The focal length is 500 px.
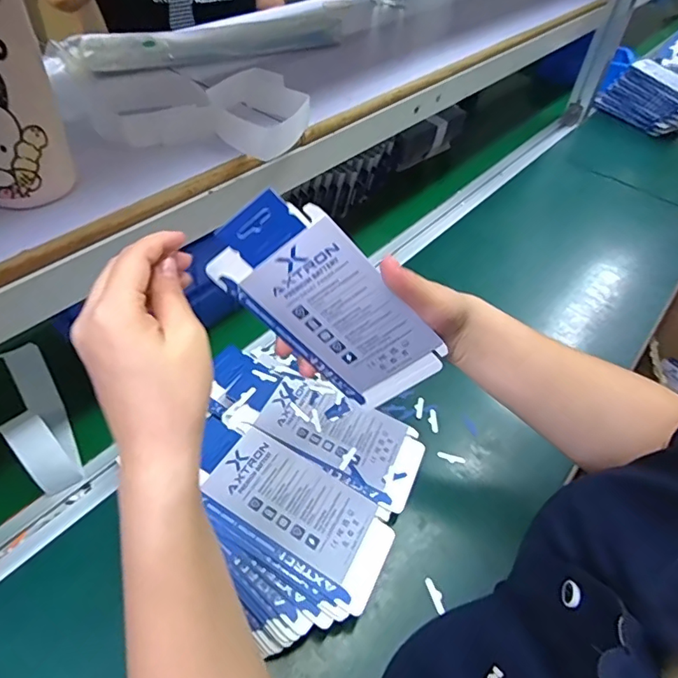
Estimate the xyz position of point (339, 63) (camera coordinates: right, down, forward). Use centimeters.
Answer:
(0.0, -42.4, 74.0)

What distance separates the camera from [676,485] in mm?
259

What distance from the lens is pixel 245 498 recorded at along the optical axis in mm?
426

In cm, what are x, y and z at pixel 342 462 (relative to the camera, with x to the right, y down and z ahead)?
(0.3, 11.1, 47.5)

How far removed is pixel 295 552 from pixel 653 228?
29.35 inches

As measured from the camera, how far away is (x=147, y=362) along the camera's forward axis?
254mm

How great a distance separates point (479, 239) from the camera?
2.489 feet

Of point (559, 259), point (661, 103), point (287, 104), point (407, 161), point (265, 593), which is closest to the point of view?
point (265, 593)

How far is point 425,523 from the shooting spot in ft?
1.530

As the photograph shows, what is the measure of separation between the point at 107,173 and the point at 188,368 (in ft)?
0.746

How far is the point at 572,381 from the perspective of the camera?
395mm

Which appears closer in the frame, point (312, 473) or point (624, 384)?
point (624, 384)

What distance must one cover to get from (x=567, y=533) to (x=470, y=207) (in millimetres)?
596

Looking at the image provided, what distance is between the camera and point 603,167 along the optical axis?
89.3 cm

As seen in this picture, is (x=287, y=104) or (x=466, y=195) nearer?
(x=287, y=104)

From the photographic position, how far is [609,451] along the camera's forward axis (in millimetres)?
396

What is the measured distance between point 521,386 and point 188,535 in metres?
0.267

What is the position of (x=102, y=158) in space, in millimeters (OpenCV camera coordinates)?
(-198, -151, 402)

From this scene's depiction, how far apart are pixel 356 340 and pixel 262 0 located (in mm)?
991

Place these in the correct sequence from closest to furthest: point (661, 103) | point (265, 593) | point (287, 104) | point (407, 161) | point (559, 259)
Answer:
point (265, 593), point (287, 104), point (559, 259), point (407, 161), point (661, 103)

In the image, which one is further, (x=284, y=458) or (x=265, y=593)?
(x=284, y=458)

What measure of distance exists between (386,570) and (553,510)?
0.548 feet

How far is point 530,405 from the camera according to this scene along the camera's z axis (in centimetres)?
41.2
